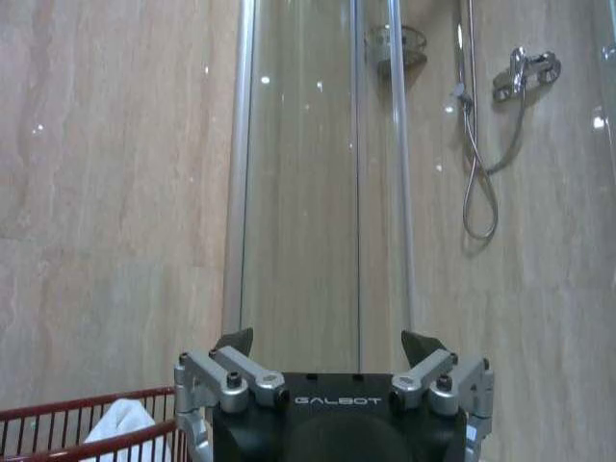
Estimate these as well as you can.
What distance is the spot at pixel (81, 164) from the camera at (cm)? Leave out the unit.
64.4

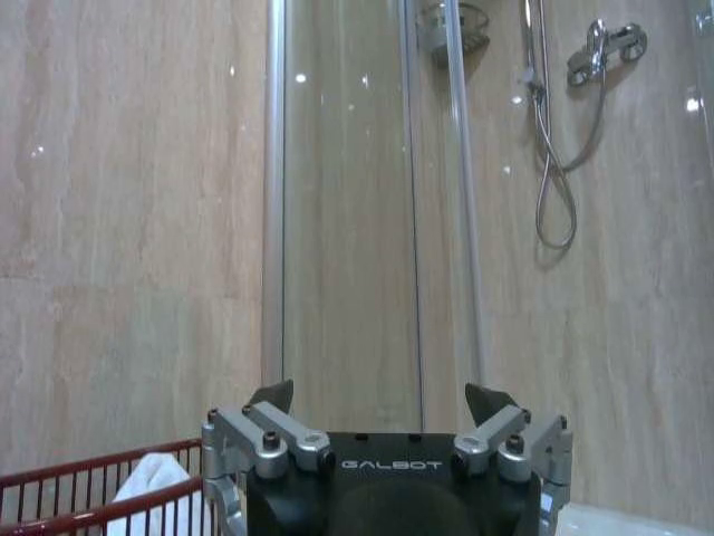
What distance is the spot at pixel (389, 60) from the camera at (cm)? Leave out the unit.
72.1

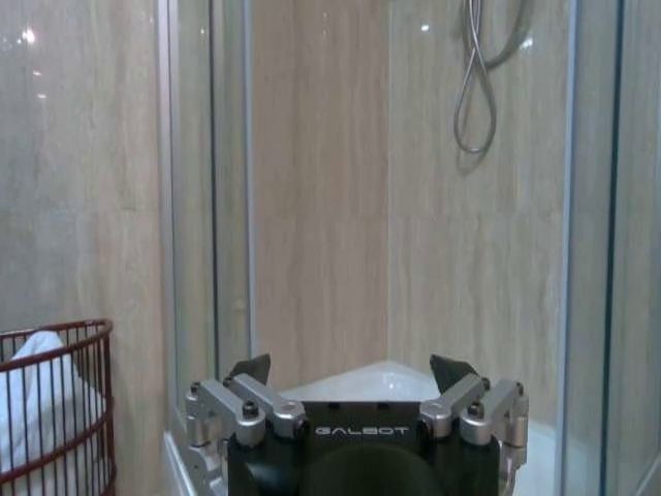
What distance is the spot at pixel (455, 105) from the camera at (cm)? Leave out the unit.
96.2

